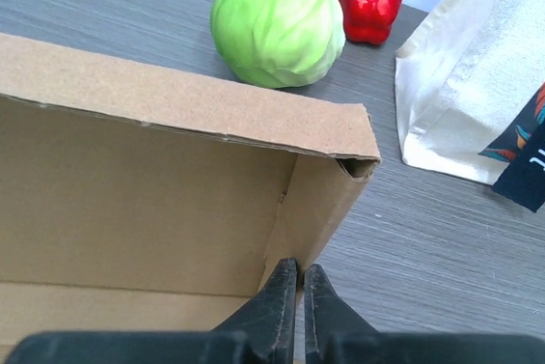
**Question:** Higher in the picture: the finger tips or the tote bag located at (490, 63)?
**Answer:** the tote bag located at (490, 63)

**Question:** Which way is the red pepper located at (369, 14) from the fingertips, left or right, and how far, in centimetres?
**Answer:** 6.0 centimeters to the right

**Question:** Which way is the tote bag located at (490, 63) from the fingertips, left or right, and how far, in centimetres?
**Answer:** 11.7 centimeters to the right

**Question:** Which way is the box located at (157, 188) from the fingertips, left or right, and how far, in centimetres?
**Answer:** 5.4 centimeters to the left

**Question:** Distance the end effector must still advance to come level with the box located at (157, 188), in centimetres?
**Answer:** roughly 2.0 centimeters

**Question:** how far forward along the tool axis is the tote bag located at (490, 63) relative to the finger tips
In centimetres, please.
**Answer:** roughly 14.7 centimeters

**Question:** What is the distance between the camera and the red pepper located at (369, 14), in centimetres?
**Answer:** roughly 34.7 centimeters

